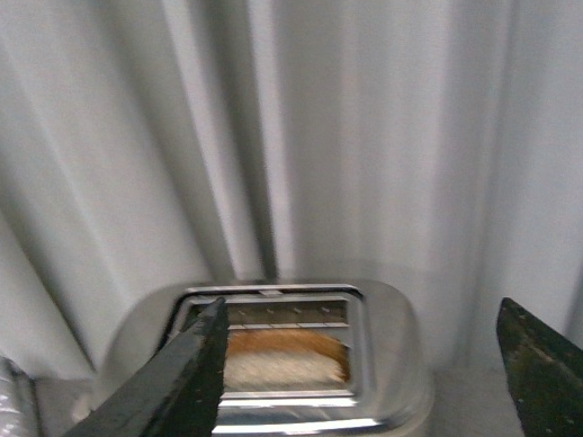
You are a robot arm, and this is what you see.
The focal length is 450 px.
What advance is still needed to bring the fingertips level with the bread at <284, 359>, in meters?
0.137 meters
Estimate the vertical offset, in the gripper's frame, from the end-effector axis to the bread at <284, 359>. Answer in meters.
0.172 meters down
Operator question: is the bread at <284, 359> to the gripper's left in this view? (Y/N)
Y
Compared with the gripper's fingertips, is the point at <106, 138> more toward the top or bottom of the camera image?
top
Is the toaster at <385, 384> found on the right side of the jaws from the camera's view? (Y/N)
Y
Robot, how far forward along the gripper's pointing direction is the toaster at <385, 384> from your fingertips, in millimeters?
133 millimeters
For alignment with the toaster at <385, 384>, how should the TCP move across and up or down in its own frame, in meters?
0.039 meters right, then 0.192 meters down
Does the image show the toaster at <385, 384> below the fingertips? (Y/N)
Y
